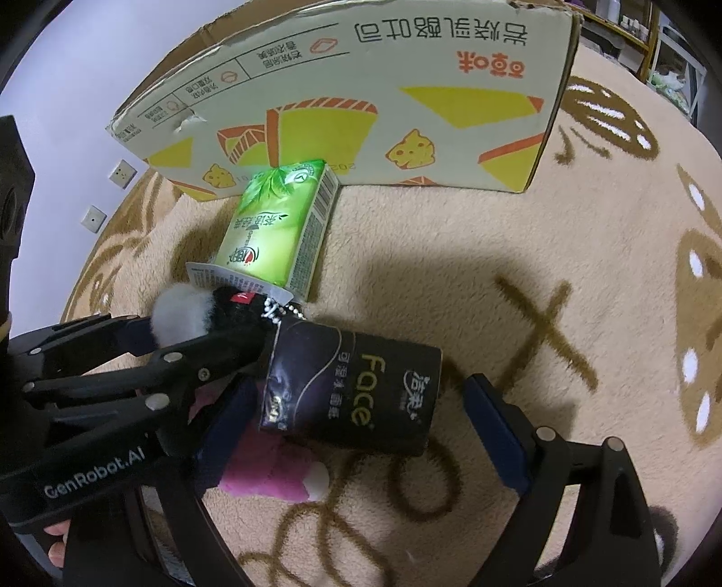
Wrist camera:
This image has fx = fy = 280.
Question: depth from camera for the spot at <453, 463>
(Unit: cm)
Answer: 10.4

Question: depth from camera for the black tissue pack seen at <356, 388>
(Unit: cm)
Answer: 9.4

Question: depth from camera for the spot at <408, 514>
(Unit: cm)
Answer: 10.1

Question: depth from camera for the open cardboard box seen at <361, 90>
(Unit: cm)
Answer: 8.6

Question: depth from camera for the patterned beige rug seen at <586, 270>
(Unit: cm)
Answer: 10.9

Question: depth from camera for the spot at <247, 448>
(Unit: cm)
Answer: 9.6

